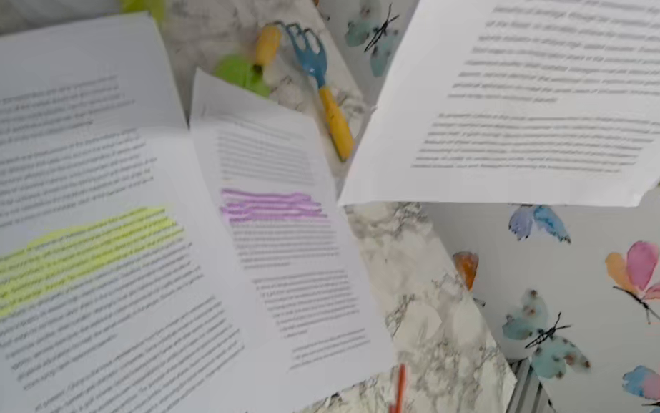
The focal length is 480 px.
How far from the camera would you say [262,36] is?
60.4 centimetres

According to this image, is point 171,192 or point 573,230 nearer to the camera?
point 171,192

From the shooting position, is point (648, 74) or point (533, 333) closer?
point (648, 74)

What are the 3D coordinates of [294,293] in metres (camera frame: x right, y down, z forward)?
(-0.031, 0.078, 0.477)

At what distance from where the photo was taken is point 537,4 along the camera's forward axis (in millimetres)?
151

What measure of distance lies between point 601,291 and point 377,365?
1.387 ft

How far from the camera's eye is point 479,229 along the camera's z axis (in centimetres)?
80.3

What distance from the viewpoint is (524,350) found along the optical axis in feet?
2.618

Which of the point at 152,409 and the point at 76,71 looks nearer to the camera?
the point at 152,409

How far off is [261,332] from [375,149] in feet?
0.874

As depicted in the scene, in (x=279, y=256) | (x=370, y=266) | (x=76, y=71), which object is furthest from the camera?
(x=370, y=266)

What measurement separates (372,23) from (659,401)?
2.411 ft

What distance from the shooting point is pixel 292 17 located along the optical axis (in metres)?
0.726

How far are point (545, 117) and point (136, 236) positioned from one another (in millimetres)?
308

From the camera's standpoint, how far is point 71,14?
0.379 metres

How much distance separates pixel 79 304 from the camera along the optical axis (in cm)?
33.3

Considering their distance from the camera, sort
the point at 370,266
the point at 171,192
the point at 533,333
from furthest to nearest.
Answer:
1. the point at 533,333
2. the point at 370,266
3. the point at 171,192

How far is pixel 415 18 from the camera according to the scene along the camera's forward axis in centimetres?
15.8

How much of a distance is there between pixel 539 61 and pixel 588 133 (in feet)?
0.181

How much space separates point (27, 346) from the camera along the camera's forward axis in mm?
302

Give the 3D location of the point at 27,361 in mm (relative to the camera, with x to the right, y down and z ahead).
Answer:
(-171, 82, 299)

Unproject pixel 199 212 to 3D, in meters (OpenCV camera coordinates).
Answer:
(-0.111, 0.005, 0.434)

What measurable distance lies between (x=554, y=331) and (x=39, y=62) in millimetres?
761
